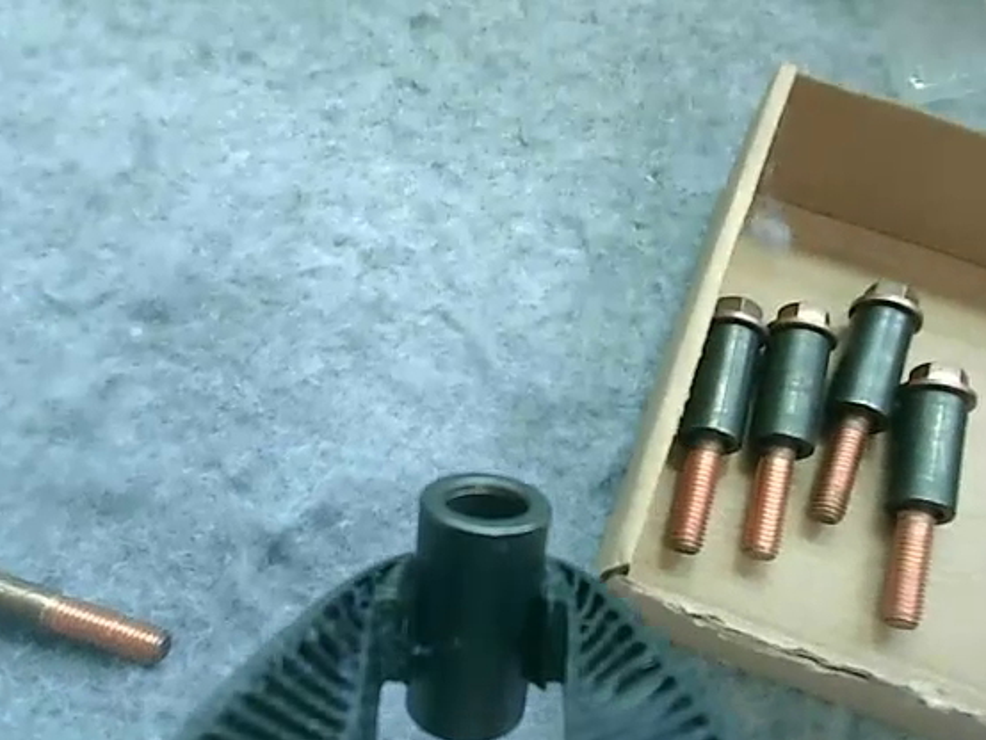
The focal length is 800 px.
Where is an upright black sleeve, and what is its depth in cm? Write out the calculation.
Position in the image: (483, 554)
Edge pixels: (411, 602), (539, 613)
Apparent size = √((539 - 411)² + (613 - 602)²) = 128 px
Actual size ≈ 1.9 cm
Distance = focal length × actual size / apparent size = 800 × 1.9 / 128 = 11.9 cm
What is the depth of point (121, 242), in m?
0.24
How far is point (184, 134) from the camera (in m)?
0.26
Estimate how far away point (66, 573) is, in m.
0.21
